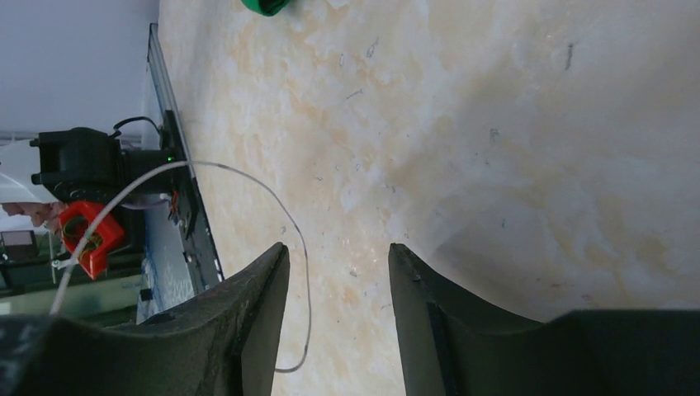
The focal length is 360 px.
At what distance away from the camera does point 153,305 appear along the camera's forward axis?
82.2 cm

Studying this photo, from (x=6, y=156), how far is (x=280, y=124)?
1.201 feet

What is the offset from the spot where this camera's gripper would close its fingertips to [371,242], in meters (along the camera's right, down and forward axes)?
(0.015, 0.001, 0.033)

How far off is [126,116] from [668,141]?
2.940 feet

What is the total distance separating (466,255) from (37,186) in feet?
1.582

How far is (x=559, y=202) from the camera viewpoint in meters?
0.108

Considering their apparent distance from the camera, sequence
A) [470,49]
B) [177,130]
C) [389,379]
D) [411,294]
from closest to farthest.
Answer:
1. [411,294]
2. [470,49]
3. [389,379]
4. [177,130]

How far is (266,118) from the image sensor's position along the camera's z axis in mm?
274

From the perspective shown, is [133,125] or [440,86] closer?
[440,86]

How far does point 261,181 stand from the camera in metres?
0.291

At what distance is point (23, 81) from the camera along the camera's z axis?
2.051ft

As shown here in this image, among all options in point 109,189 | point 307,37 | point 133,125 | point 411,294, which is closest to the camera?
point 411,294

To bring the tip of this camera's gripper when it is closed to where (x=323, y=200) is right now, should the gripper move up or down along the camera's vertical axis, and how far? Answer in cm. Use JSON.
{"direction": "up", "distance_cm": 2.1}

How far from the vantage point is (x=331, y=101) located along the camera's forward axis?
0.660 ft

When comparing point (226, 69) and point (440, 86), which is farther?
point (226, 69)

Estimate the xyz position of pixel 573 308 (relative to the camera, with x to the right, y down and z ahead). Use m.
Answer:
(0.067, 0.032, 0.107)

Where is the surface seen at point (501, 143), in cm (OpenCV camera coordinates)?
(5.2, -2.0, 12.2)

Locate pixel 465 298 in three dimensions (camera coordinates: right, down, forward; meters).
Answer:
(0.028, 0.024, 0.087)

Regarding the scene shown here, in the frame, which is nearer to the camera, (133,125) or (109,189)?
(109,189)

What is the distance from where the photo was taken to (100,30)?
612mm

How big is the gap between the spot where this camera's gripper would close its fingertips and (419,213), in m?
0.037

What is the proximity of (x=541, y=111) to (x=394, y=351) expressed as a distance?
0.126m

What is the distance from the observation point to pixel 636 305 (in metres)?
0.094

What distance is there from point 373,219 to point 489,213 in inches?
2.55

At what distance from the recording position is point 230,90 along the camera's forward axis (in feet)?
1.088

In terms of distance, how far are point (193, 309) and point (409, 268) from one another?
0.062m

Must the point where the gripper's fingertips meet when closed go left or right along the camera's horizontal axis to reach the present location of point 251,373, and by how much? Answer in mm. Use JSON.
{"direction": "left", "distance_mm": 20}
